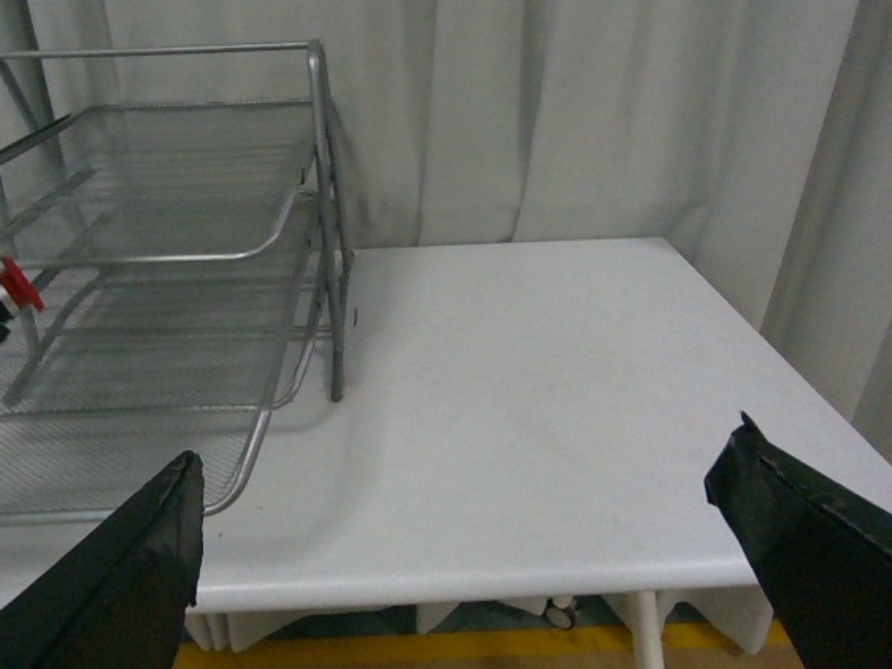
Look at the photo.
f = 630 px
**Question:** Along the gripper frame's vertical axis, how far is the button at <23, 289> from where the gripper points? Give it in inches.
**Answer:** Down by 3.9 inches.

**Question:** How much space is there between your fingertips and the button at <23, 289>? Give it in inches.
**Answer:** 13.3 inches.

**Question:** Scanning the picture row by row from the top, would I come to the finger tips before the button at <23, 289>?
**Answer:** No.

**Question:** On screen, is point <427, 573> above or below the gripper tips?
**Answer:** Below.

